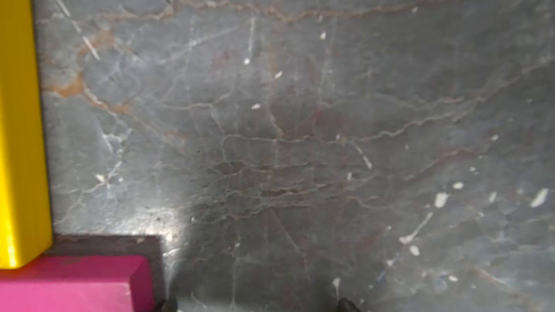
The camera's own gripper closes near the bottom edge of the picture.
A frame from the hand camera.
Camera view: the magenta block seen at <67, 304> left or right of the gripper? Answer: Left!
